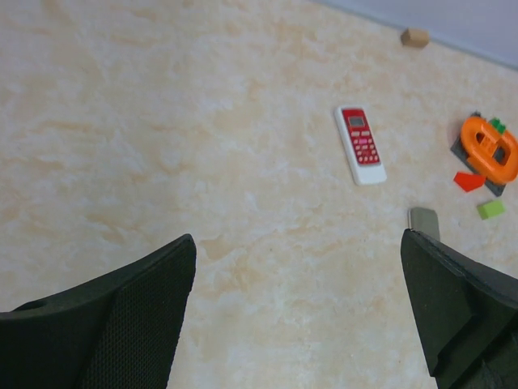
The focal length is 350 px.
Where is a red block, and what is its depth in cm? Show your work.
Position in the image: (470, 181)
Edges: (454, 180), (482, 184)
Size in the image = √((482 − 454)² + (184 − 180)²) = 28 px
Physical size ≈ 4.7 cm
Distance = focal length × physical size ÷ size in the image = 350 × 4.7 ÷ 28 = 58.8 cm
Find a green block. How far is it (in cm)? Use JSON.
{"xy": [490, 210], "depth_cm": 61.2}
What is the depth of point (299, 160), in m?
0.508
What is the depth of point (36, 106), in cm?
39.5
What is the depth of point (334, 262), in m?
0.476
